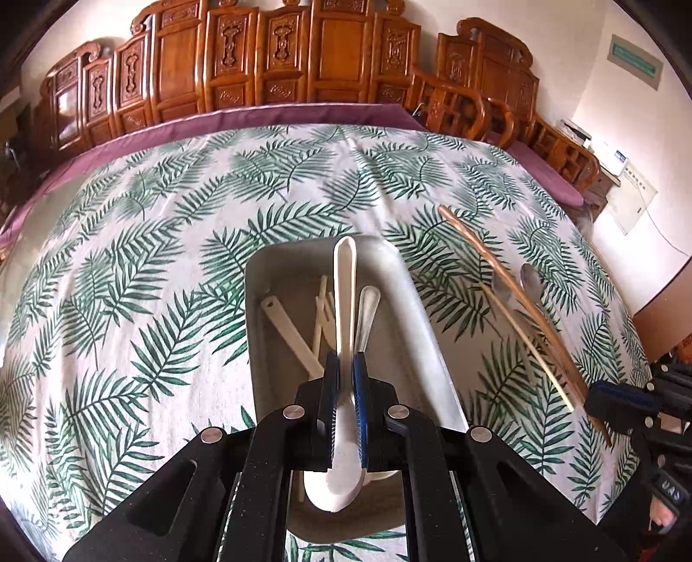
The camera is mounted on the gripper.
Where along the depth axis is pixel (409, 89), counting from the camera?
That's 0.909 meters.
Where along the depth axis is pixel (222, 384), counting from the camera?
That's 0.188 meters.
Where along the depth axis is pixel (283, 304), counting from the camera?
That's 0.230 meters.
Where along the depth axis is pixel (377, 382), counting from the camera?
That's 0.099 meters.
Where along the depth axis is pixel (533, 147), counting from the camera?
That's 1.085 meters.
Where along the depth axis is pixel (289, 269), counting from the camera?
That's 0.226 meters.
